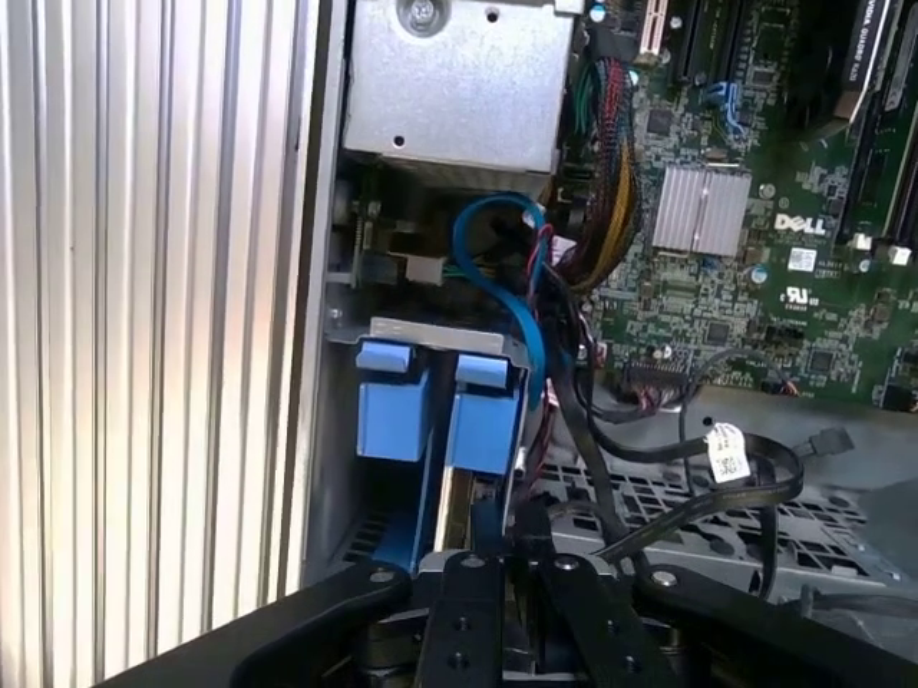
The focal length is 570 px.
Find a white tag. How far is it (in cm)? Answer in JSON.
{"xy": [725, 440], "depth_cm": 21.3}
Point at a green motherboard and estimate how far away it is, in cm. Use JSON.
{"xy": [805, 297], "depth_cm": 30.1}
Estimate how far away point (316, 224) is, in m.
0.17
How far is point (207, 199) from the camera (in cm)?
34.4
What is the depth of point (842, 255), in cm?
29.5
